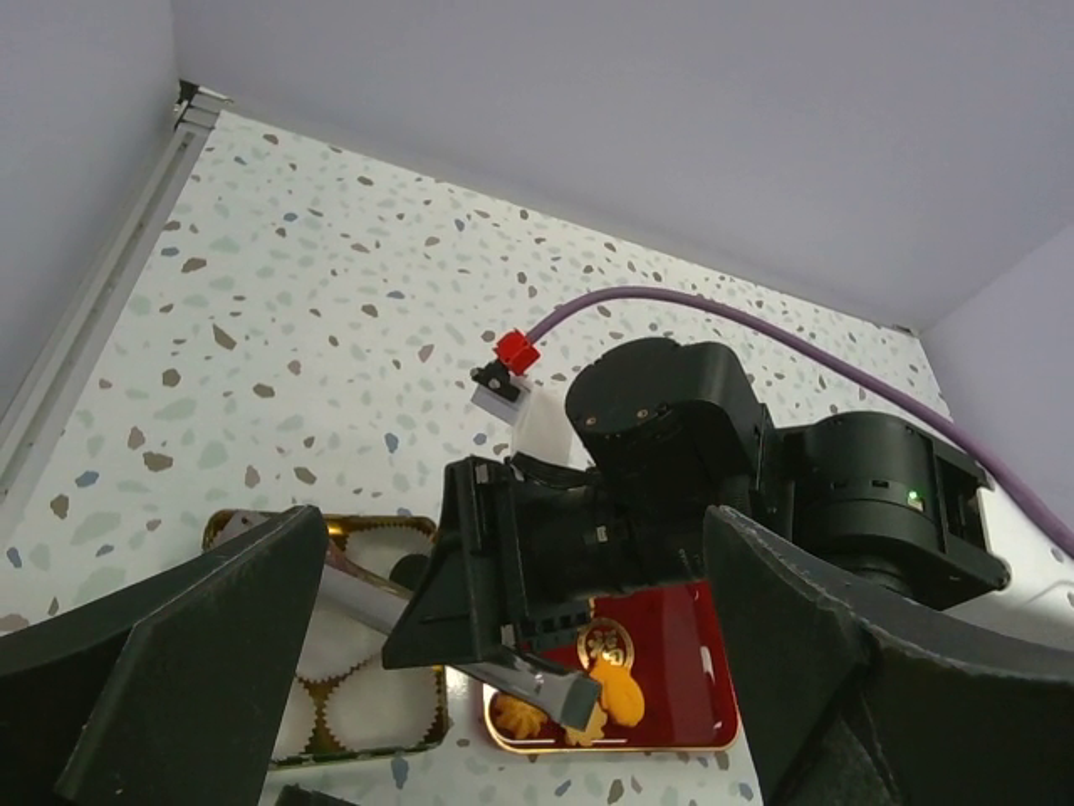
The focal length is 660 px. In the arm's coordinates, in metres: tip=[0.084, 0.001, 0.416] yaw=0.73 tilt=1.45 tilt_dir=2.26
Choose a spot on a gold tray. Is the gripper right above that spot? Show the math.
Gold tray: pixel (344, 528)
Going straight down, the gripper lands at: (323, 742)
Error right in the picture ≈ -0.012 m, ignoring height (the point only appears right of the landing spot because of the viewpoint)
Error up in the picture ≈ 0.154 m
Picture right, in the arm's axes = (cos(yaw), sin(yaw)) = (cos(0.73), sin(0.73)) = (0.745, 0.667)
Picture up, in the arm's axes = (-sin(yaw), cos(yaw)) = (-0.667, 0.745)
Move = error right * picture right + error up * picture up = -0.012 * (0.745, 0.667) + 0.154 * (-0.667, 0.745) = (-0.112, 0.107) m
Goal = tip + move = (0.084, 0.001) + (-0.112, 0.107) = (-0.028, 0.108) m
Length of the move = sqrt((-0.112)^2 + 0.107^2) = 0.155 m
Lined up (within 0.02 m)? 0.155 >= 0.02, so no
